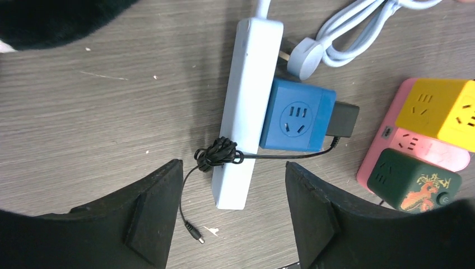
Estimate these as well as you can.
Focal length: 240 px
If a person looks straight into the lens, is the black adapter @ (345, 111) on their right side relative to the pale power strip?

No

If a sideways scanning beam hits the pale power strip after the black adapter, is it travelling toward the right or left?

Left

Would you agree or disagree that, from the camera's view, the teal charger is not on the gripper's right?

Disagree

